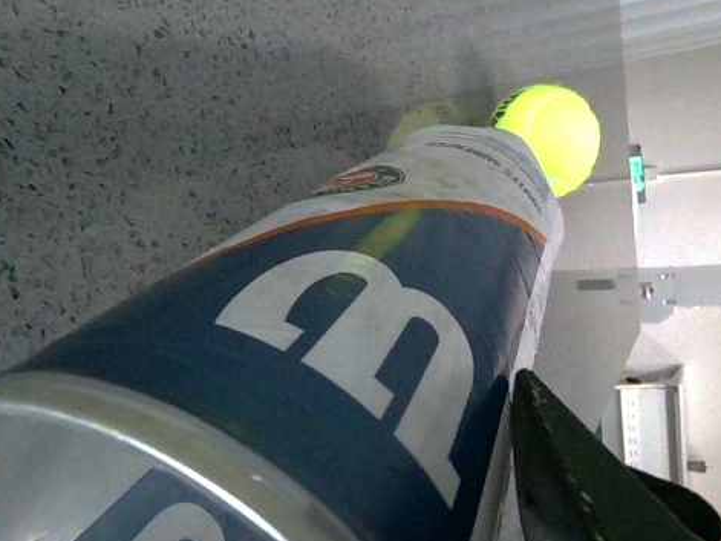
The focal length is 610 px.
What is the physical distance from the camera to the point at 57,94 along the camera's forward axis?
13.2 centimetres

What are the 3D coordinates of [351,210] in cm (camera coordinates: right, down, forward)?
(-0.2, -1.1, 11.6)

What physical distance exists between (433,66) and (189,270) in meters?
0.252

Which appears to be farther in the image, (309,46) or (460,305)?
(309,46)

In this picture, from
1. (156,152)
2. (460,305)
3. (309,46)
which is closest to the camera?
(460,305)

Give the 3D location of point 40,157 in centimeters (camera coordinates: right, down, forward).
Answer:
(-6.6, -2.3, 12.9)

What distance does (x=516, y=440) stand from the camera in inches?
3.47

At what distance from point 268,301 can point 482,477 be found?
37 mm

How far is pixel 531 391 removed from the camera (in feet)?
0.280

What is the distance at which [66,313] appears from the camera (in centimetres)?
13.3

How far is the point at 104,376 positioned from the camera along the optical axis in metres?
0.065

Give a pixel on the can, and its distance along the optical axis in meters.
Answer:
[325, 351], 0.073 meters

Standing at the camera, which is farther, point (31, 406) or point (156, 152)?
point (156, 152)

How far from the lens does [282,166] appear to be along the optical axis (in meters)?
0.199

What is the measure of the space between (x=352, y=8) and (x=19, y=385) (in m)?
0.214

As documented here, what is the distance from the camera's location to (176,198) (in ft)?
0.523

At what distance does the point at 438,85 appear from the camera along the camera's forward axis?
0.317 metres

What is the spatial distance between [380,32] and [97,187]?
0.163 m
